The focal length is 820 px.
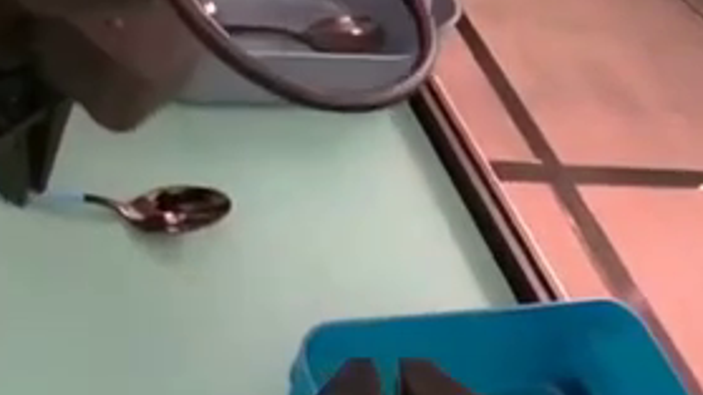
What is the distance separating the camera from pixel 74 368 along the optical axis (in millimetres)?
356

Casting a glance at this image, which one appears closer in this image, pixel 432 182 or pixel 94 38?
pixel 94 38

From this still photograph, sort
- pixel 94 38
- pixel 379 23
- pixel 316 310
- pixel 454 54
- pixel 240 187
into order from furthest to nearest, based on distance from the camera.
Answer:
1. pixel 454 54
2. pixel 379 23
3. pixel 240 187
4. pixel 316 310
5. pixel 94 38

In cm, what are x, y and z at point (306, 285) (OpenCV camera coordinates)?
(-2.5, 4.8, 43.7)

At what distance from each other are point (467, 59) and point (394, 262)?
77.63 inches

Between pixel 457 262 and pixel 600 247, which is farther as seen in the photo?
pixel 600 247

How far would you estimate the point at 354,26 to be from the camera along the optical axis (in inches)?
23.08

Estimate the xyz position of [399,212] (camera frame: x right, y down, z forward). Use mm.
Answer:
(29, 10, 503)

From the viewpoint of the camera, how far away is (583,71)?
8.333 feet

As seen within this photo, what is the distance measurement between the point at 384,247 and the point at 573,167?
1.774 meters

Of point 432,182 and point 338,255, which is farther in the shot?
point 432,182

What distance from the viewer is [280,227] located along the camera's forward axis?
1.507 feet

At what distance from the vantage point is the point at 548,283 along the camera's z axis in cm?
47.9

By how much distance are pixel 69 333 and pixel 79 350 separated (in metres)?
0.011

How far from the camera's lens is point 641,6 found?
9.924 ft

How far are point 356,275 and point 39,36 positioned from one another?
22.3cm

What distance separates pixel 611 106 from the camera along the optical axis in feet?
8.022

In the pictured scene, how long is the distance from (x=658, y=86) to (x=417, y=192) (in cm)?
233.2

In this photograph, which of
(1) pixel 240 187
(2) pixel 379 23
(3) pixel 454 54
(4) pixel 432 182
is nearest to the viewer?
(1) pixel 240 187

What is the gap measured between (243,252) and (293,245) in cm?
3.1

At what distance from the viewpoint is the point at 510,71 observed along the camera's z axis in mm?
2399

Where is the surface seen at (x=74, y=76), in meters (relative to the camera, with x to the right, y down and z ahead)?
(-0.100, -0.043, 0.295)

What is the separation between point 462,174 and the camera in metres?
0.535
